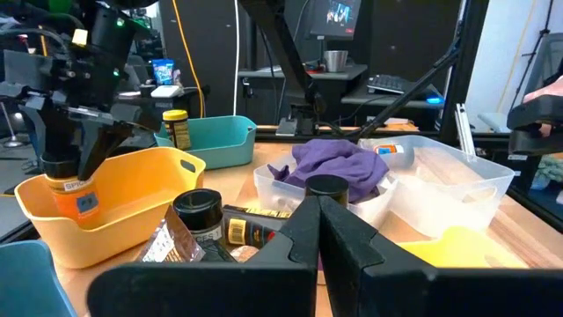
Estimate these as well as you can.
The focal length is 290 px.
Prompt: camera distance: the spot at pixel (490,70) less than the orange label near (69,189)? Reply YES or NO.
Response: NO

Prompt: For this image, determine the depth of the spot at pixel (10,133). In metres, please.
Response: Roughly 3.281 metres from the viewpoint.

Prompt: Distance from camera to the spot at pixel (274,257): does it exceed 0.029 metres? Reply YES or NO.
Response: YES

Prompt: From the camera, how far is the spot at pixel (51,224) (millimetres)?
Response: 290 millimetres or so.

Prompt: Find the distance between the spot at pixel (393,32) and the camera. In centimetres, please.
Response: The camera is 247.4 centimetres from the spot at pixel (393,32).

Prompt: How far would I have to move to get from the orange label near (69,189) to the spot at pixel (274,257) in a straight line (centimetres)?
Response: That's roughly 39.3 centimetres.

